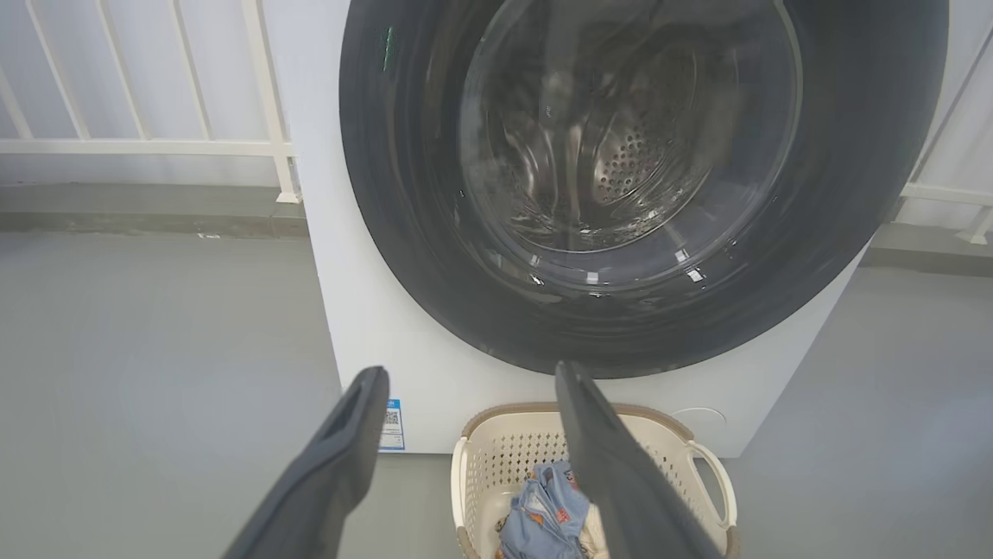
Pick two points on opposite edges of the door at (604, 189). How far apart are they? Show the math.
Actual size: about 44.9 cm
Edge pixels: (353, 189), (901, 189)
Size in the image = 901 - 353 = 548 px
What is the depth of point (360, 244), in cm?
42.3
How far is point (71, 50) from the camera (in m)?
0.939
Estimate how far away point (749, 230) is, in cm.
39.9
